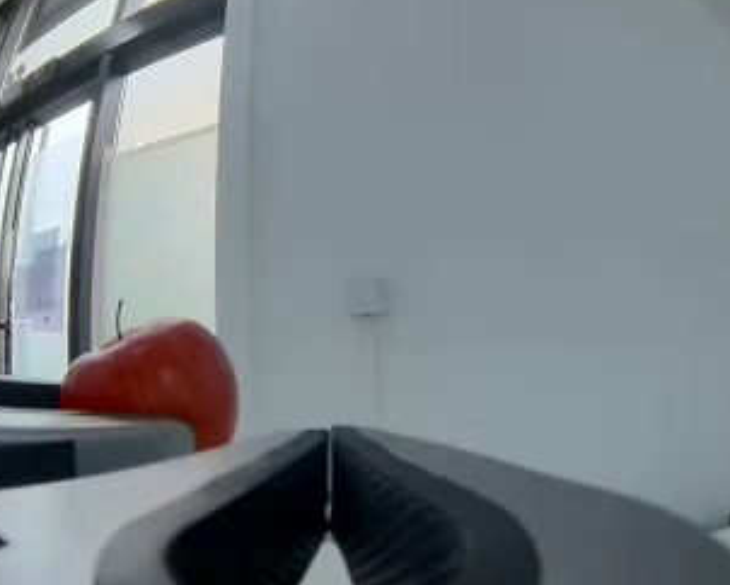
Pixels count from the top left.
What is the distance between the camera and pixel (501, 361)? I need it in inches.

Approximately 27.3 inches.

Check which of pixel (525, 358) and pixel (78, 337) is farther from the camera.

pixel (78, 337)

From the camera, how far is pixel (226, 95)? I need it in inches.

The depth is 33.4 inches.

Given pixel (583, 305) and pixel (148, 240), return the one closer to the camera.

Pretty sure it's pixel (583, 305).

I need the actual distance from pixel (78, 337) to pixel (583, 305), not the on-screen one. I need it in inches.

66.9 inches or so.

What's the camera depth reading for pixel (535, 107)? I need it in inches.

About 27.2 inches from the camera.

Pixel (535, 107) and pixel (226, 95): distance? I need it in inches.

My estimate is 30.6 inches.

